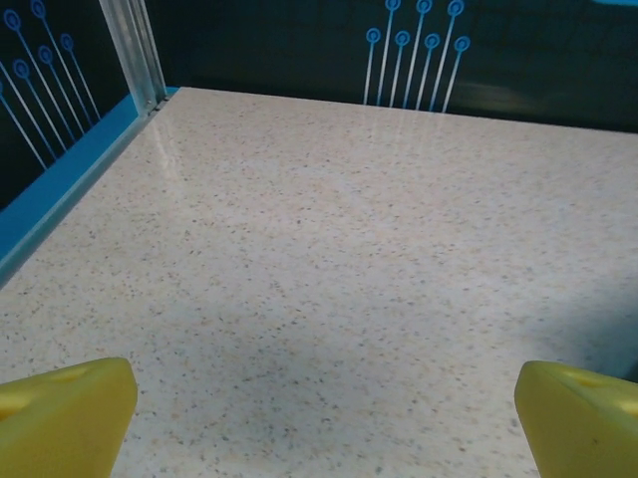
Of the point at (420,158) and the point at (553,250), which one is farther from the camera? The point at (420,158)
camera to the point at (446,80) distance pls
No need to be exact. About 514 mm
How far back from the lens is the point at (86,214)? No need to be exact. About 372 mm
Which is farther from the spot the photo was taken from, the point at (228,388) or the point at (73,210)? The point at (73,210)
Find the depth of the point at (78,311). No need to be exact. About 298 mm
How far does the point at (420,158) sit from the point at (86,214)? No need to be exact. About 359 mm
